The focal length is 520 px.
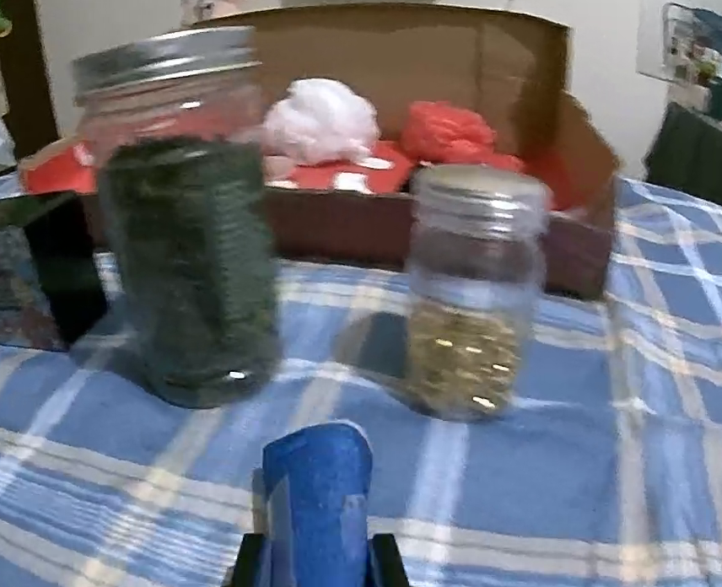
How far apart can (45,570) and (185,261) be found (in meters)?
0.10

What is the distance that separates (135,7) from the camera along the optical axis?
1281mm

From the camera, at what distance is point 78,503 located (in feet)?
0.45

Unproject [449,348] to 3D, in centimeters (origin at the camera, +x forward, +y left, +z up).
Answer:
(16.5, -2.8, -1.7)

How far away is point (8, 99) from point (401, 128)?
1.45m

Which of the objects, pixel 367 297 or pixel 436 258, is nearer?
pixel 436 258

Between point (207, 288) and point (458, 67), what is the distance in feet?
1.23

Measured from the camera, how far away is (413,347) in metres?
0.18

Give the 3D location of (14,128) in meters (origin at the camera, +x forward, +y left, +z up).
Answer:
(1.321, 1.051, 0.596)

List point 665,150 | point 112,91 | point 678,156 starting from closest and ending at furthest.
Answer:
point 112,91
point 678,156
point 665,150

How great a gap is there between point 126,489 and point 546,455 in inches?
5.43

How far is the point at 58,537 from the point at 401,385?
0.426ft

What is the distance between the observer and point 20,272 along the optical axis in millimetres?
191

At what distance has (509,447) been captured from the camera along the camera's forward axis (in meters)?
0.16

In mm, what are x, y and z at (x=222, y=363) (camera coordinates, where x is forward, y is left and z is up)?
(172, 47, -23)

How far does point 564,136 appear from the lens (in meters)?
0.37

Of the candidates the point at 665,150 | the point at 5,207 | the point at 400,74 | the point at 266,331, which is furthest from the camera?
the point at 665,150

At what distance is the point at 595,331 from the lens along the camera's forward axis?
8.62 inches

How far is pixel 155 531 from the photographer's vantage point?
5.12 inches

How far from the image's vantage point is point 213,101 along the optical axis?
135 mm

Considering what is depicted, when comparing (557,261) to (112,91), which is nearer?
(112,91)

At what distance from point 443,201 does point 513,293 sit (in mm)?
35
